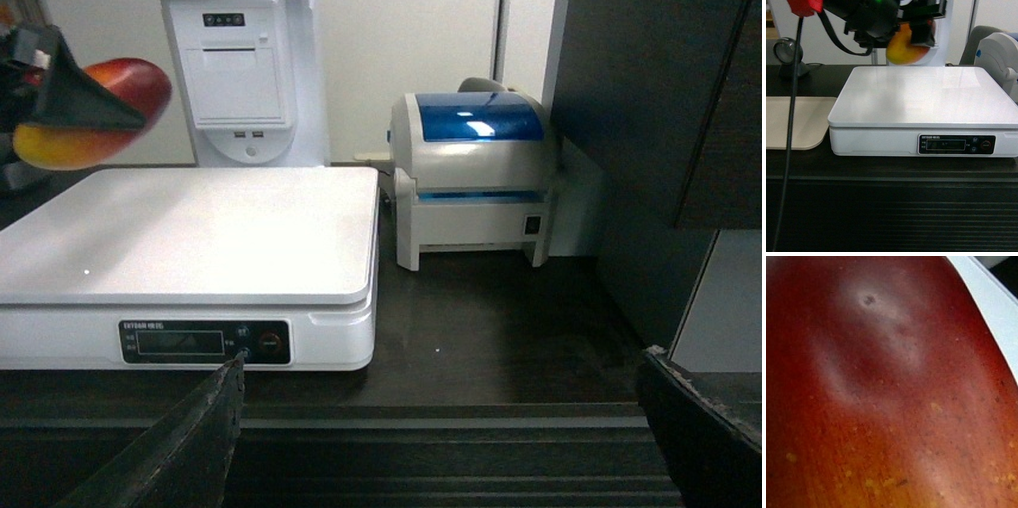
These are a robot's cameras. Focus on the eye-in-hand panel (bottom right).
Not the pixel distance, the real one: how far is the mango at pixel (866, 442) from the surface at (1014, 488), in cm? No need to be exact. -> 2cm
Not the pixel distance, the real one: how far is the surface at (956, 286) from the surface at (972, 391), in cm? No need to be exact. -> 2cm
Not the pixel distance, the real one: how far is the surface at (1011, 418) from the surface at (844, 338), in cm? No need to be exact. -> 3cm
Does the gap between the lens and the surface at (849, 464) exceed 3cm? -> yes
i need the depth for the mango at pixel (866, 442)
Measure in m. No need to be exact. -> 0.06m
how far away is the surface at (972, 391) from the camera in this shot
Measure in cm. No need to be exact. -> 7cm
